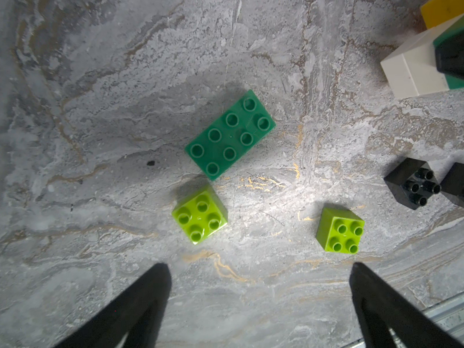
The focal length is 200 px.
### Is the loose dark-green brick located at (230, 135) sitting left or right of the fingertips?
left

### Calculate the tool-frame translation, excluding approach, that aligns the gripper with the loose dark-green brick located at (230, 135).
2.2 centimeters left, 4.4 centimeters up

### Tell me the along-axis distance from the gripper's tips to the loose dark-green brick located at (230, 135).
7.1 centimeters

